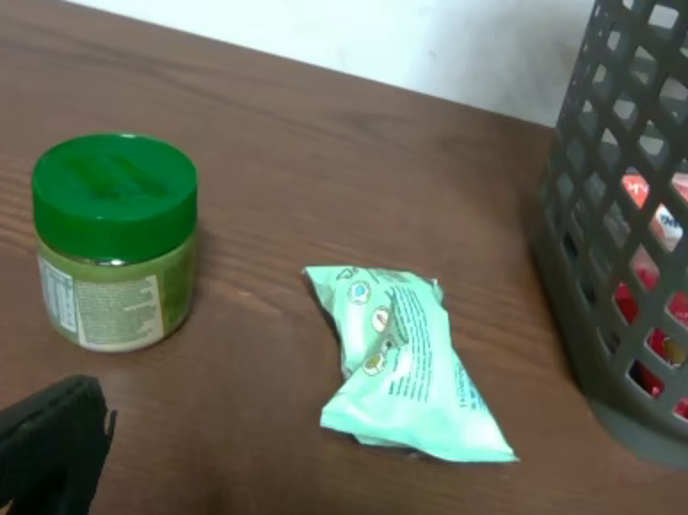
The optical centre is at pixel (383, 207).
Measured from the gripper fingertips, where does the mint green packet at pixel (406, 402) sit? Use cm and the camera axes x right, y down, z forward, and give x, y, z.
(1.0, 4.8, 14.5)
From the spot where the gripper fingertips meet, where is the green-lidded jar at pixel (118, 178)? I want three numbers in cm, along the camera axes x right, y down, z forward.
(-11.2, -4.6, 14.9)
